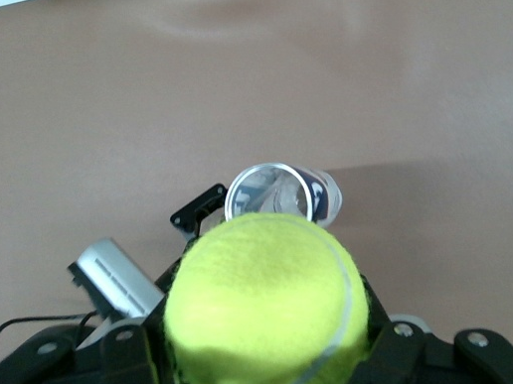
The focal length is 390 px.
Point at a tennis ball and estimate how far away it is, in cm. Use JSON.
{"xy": [266, 312], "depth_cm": 10.9}
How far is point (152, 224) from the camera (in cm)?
56.0
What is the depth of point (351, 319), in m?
0.116
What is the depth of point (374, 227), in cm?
49.5
